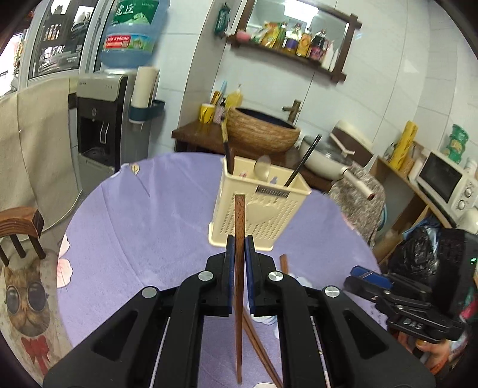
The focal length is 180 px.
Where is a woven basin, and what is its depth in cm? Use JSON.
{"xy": [263, 132], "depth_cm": 75.4}
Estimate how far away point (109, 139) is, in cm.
61.9
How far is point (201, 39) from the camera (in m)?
0.615
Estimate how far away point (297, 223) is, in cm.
45.7
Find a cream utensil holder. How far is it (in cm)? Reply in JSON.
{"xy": [271, 205], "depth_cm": 28.5}
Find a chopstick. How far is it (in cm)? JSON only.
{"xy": [249, 329], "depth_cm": 21.4}
